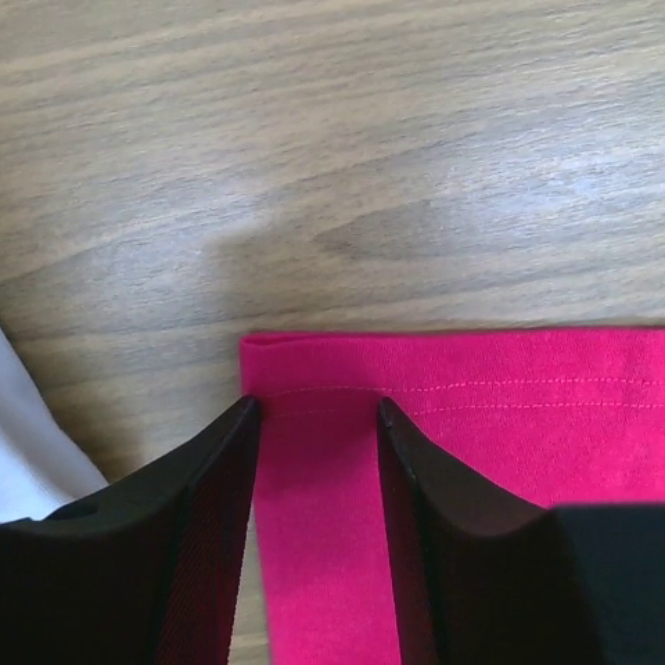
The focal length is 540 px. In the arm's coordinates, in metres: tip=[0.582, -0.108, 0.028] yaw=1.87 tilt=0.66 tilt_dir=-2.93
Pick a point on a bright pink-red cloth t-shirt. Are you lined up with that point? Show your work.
Bright pink-red cloth t-shirt: pixel (570, 416)
Spot straight below the gripper: (314, 405)
Gap right in the picture ≈ 0.074 m
Gap up in the picture ≈ -0.006 m
Picture right, in the arm's axes = (cos(yaw), sin(yaw)) = (cos(1.87), sin(1.87)) = (-0.295, 0.956)
Picture up, in the arm's axes = (-sin(yaw), cos(yaw)) = (-0.956, -0.295)
Move = gap right · picture right + gap up · picture up = 0.074 · (-0.295, 0.956) + (-0.006) · (-0.956, -0.295) = (-0.016, 0.073) m
Goal = tip + move = (0.582, -0.108) + (-0.016, 0.073) = (0.566, -0.035) m
Distance to move = √((-0.016)² + 0.073²) = 0.075 m
Lined up (within 0.02 m)? 0.075 ≥ 0.02, so no
